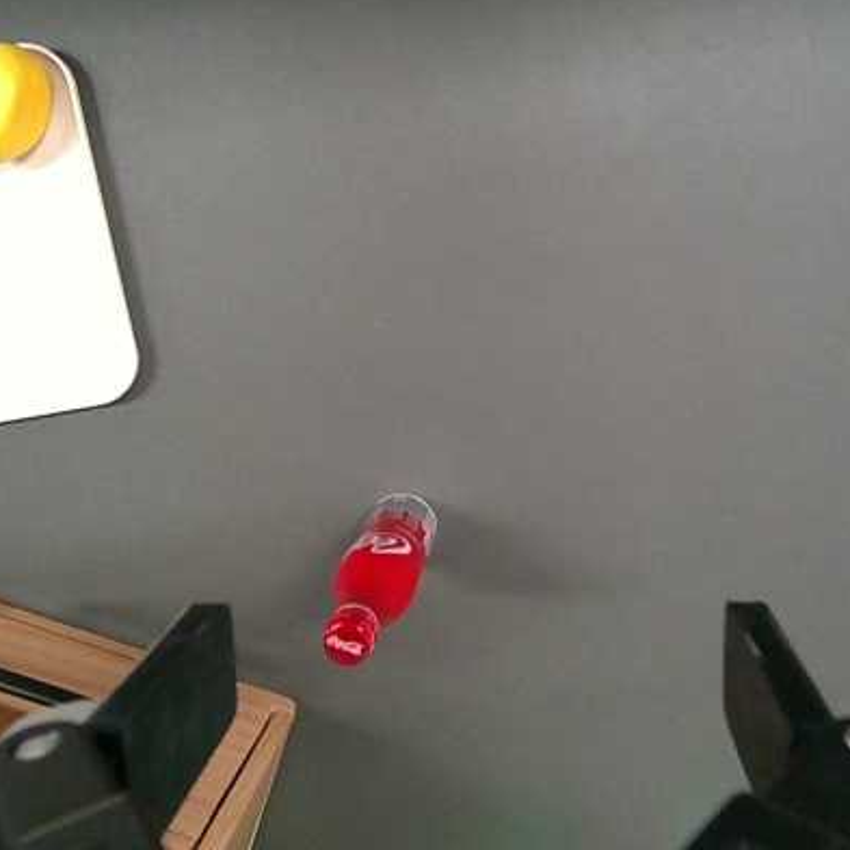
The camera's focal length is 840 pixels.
- Lateral offset direction of the bottle relative to the TCP: left or right? Format: JSON
- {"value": "left"}
- How far to go forward till I'm level with the bottle (cm)? Format: JSON
- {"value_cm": 35.9}
